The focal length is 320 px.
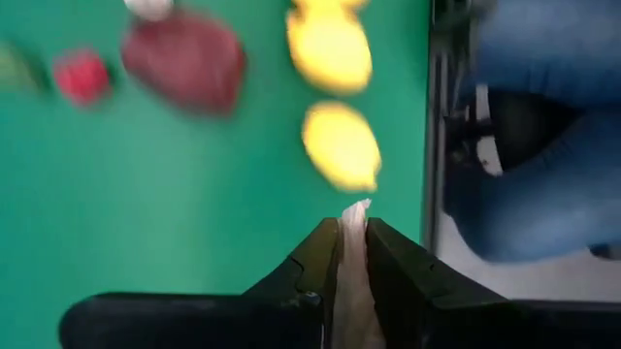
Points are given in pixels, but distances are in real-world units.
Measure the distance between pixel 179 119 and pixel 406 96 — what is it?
19.2 cm

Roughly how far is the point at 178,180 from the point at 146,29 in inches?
4.13

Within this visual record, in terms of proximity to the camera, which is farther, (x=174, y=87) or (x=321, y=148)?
(x=321, y=148)

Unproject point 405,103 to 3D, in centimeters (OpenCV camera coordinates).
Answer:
(8.3, -6.7, 28.3)

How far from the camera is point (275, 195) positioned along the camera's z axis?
25.8 centimetres

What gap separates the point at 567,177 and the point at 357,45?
462 mm

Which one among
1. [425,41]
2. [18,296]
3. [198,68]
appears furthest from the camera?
[425,41]

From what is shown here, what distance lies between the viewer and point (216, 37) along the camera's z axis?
0.612 ft

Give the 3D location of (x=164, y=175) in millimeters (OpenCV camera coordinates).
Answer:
(-112, -1, 235)

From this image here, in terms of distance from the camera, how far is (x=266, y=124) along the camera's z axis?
25.3cm

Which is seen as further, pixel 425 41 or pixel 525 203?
pixel 525 203

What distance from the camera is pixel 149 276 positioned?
0.781 feet

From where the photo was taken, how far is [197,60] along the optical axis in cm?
18.5

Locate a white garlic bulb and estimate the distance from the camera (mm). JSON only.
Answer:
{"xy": [354, 262], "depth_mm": 90}

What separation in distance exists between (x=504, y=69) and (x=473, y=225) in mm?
267

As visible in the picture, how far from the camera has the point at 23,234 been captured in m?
0.215

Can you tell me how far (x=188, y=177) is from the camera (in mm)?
240

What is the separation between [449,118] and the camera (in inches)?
11.63
